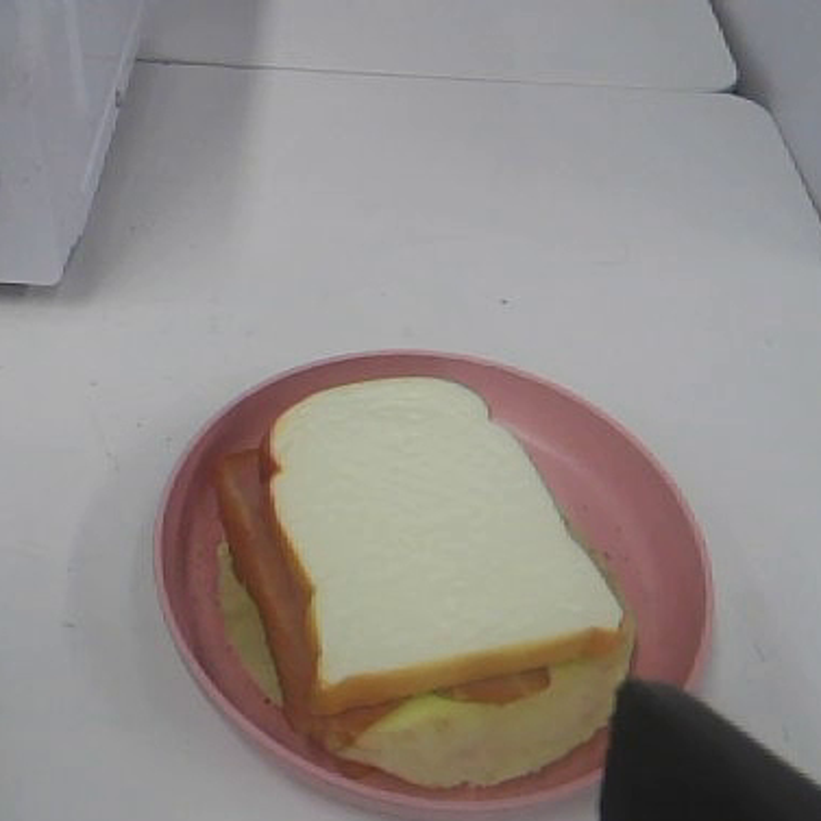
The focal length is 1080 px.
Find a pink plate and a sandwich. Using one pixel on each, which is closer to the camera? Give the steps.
Pink plate: pixel (630, 512), depth ≈ 44.1 cm
Sandwich: pixel (447, 641), depth ≈ 35.7 cm
Depths: 35.7 < 44.1
Closer to the camera: sandwich
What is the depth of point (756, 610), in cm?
42.9
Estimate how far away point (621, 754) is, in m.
0.116
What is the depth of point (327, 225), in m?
0.588
